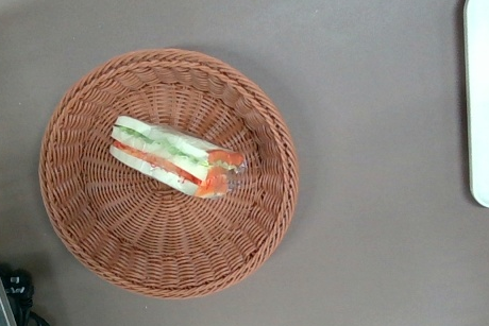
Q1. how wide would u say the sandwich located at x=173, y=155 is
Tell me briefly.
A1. Around 2.1 inches, I'd say.

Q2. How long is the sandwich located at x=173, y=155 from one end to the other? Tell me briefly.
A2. Estimated 6.0 inches.

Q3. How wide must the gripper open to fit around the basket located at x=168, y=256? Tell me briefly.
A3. 11.2 inches or so.

